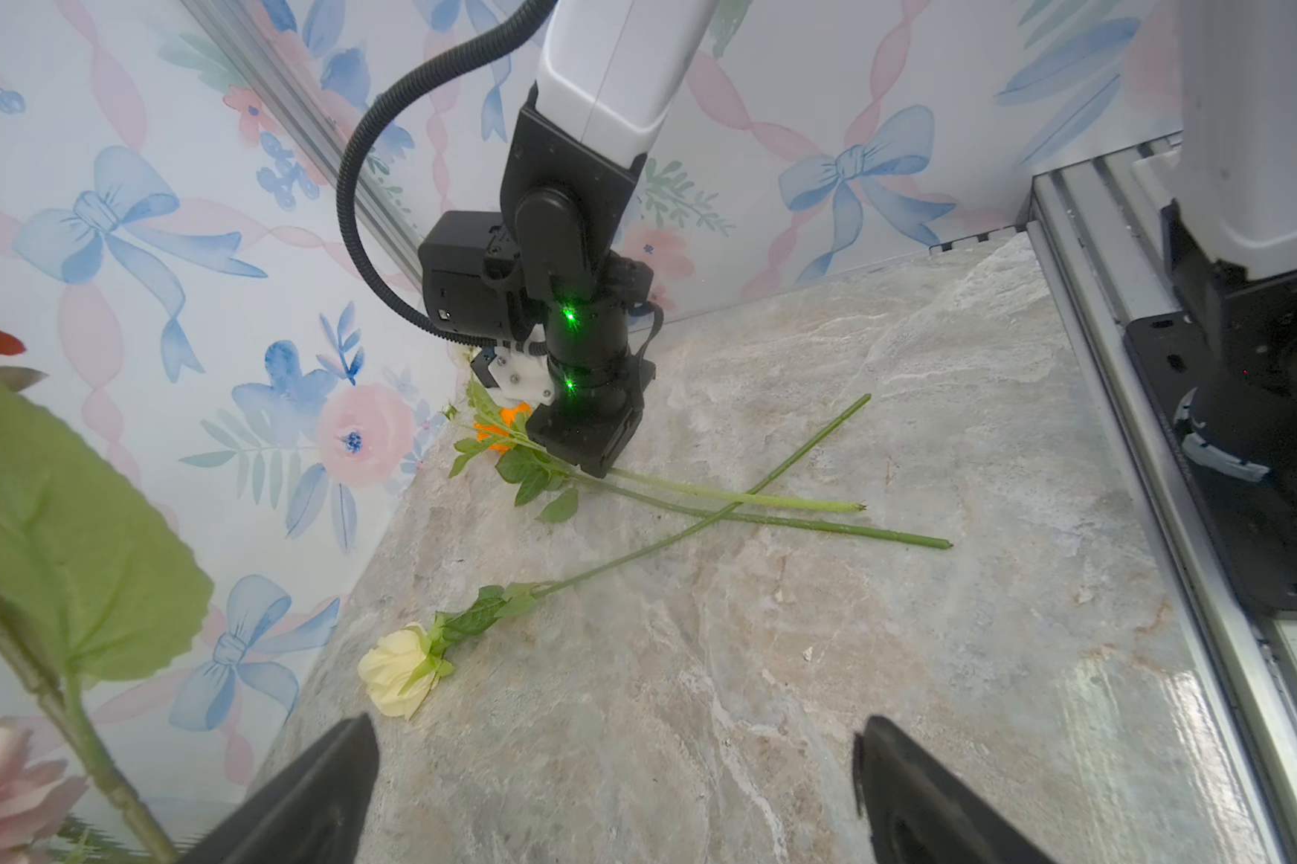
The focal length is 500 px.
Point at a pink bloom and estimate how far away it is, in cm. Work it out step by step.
Position in the image: (364, 429)
Endpoints: (357, 386), (375, 483)
Span in pixels = sqrt((375 - 357)^2 + (483 - 386)^2) = 99 px
True span: about 12.4 cm
Distance from the camera = focal length * true span / span in pixels = 500 * 12.4 / 99 = 62.6 cm
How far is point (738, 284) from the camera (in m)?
0.649
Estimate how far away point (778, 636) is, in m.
0.348
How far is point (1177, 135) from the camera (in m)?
0.434
